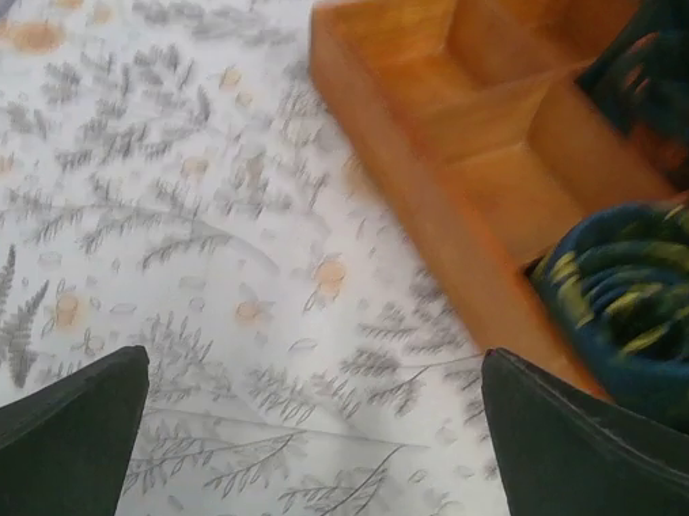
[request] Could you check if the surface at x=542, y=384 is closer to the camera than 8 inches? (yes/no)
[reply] yes
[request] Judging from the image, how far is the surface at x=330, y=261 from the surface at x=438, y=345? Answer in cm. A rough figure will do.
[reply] 6 centimetres
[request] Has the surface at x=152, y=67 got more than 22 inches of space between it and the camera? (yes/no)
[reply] no
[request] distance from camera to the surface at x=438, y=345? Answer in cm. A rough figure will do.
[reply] 25 centimetres
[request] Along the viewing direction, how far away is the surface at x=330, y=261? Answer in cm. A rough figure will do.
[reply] 27 centimetres
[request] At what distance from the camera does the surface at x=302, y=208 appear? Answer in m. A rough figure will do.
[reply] 0.29 metres
